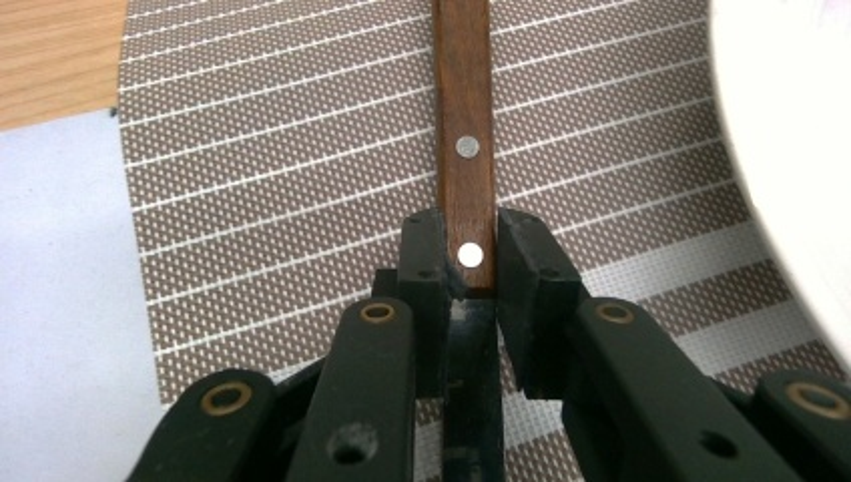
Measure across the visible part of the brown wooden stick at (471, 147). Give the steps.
Actual size ≈ 1.2 cm
Opposite edges: (439, 149), (493, 147)
Size in pixels = √((493 − 439)² + (149 − 147)²) = 54 px
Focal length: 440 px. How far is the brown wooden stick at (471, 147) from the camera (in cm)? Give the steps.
Depth = focal length × actual size ÷ size in pixels = 440 × 1.2 ÷ 54 = 9.8 cm
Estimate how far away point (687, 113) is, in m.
0.125
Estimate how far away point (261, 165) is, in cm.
11.9
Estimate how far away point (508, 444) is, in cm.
9.1
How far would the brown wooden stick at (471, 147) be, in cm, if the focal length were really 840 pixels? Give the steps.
Depth = focal length × actual size ÷ size in pixels = 840 × 1.2 ÷ 54 = 18.7 cm
